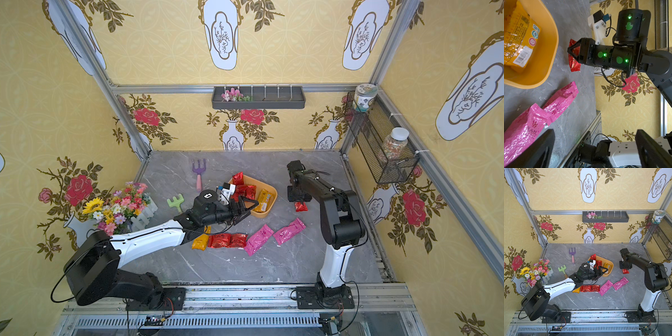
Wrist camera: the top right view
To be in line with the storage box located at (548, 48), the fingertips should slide 0.10 m left.
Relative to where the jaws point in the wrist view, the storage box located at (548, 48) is 0.05 m up.
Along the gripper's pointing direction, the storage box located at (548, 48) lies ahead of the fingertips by 0.17 m.
